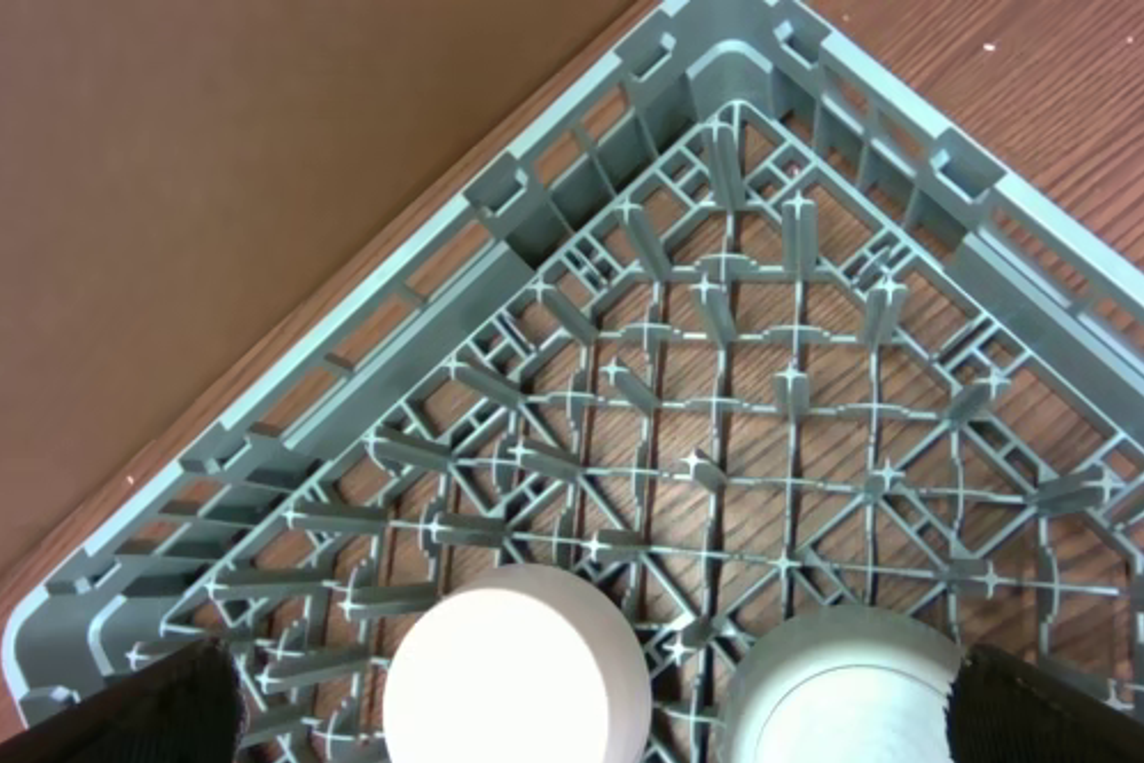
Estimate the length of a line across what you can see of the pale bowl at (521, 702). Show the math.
Actual size ≈ 11.4 cm
Opposite edges: (384, 694), (649, 694)
Size in the image = 649 − 384 = 265 px
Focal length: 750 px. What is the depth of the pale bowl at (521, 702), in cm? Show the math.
Distance = focal length × actual size / size in the image = 750 × 11.4 / 265 = 32.3 cm
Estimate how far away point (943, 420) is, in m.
0.35
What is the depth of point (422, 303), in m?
0.38
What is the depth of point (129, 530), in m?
0.37
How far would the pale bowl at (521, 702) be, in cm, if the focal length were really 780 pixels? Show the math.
Distance = focal length × actual size / size in the image = 780 × 11.4 / 265 = 33.6 cm
